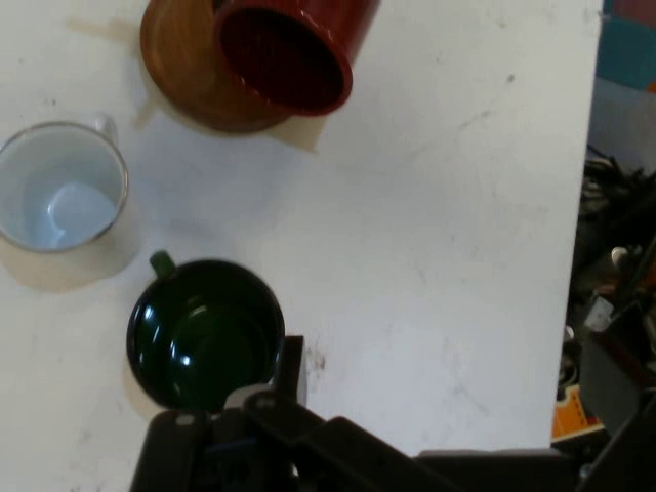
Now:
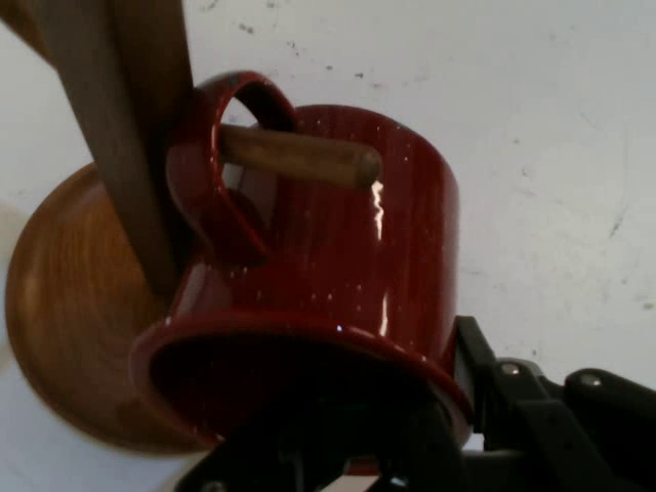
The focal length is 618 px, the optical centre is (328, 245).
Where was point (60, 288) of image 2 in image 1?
[168, 56]
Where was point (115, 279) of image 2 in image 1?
[196, 48]
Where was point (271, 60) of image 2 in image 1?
out of view
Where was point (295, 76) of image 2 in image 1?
out of view
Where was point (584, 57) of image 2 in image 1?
out of view
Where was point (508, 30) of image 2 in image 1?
out of view
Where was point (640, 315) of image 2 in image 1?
[499, 31]
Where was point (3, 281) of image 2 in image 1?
[132, 62]
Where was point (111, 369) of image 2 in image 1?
[207, 94]
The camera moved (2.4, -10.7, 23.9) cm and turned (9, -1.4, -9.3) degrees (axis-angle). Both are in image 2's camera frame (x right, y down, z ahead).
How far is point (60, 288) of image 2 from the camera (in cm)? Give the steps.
Same point in image 1: (168, 56)
Lens distortion: small
With the camera's turn undone = (168, 56) rotated by (-9, 1.4, 9.3) degrees = (213, 138)
Parallax in x = 213 - 60 = 153 px
Pixels from centre = 213 - 328 = -115 px
Depth = (focal length * move right - pixels from centre * move ahead) / parallax = (618 * 2.4 - (-115) * 23.9) / 153 = (1483.2 - (-2748.5)) / 153 = 4231.7 / 153 = 27.7 cm
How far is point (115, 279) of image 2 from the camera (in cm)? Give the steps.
Same point in image 1: (196, 48)
Lens distortion: small
With the camera's turn undone = (196, 48) rotated by (-9, 1.4, 9.3) degrees = (241, 134)
Parallax in y = 134 - 279 = -145 px
Pixels from centre = 134 - 245 = -111 px
Depth = (focal length * move down - pixels from centre * move ahead) / parallax = (618 * (-10.7) - (-111) * 23.9) / (-145) = (-6612.6 - (-2652.9)) / (-145) = -3959.7 / (-145) = 27.3 cm
